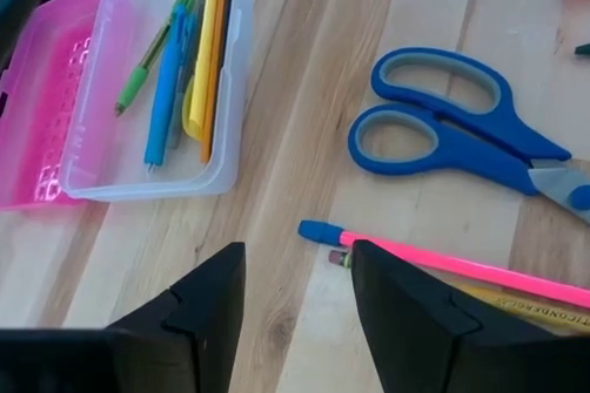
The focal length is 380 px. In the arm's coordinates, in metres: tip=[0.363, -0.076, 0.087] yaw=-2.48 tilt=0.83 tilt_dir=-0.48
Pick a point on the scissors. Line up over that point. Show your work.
Scissors: at (513, 156)
Spot straight below the gripper: (366, 297)
Offset right in the image ≈ 0.075 m
Offset up in the image ≈ 0.057 m
Image right, in the arm's axes = (cos(yaw), sin(yaw)) = (cos(-2.48), sin(-2.48)) = (-0.789, -0.614)
Image up, in the arm's axes = (-sin(yaw), cos(yaw)) = (0.614, -0.789)
Move = offset right * image right + offset up * image up = 0.075 * (-0.789, -0.614) + 0.057 * (0.614, -0.789) = (-0.024, -0.091) m
New position = tip + move = (0.363, -0.076) + (-0.024, -0.091) = (0.339, -0.167) m
Distance to move = sqrt((-0.024)^2 + (-0.091)^2) = 0.094 m
Lined up before moving (within 0.02 m)? 0.094 >= 0.02, so no
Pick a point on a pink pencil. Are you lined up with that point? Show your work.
Pink pencil: at (319, 231)
Spot straight below the gripper: (366, 297)
Offset right in the image ≈ -0.020 m
Offset up in the image ≈ 0.035 m
Image right, in the arm's axes = (cos(yaw), sin(yaw)) = (cos(-2.48), sin(-2.48)) = (-0.789, -0.614)
Image up, in the arm's axes = (-sin(yaw), cos(yaw)) = (0.614, -0.789)
Move = offset right * image right + offset up * image up = -0.020 * (-0.789, -0.614) + 0.035 * (0.614, -0.789) = (0.037, -0.015) m
New position = tip + move = (0.363, -0.076) + (0.037, -0.015) = (0.400, -0.091) m
Distance to move = sqrt(0.037^2 + (-0.015)^2) = 0.040 m
Lined up (within 0.02 m)? 0.040 >= 0.02, so no
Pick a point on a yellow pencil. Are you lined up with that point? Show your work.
Yellow pencil: at (205, 68)
Spot straight below the gripper: (366, 297)
Offset right in the image ≈ -0.094 m
Offset up in the image ≈ 0.163 m
Image right, in the arm's axes = (cos(yaw), sin(yaw)) = (cos(-2.48), sin(-2.48)) = (-0.789, -0.614)
Image up, in the arm's axes = (-sin(yaw), cos(yaw)) = (0.614, -0.789)
Move = offset right * image right + offset up * image up = -0.094 * (-0.789, -0.614) + 0.163 * (0.614, -0.789) = (0.174, -0.071) m
New position = tip + move = (0.363, -0.076) + (0.174, -0.071) = (0.537, -0.147) m
Distance to move = sqrt(0.174^2 + (-0.071)^2) = 0.188 m
Lined up (within 0.02 m)? 0.188 >= 0.02, so no
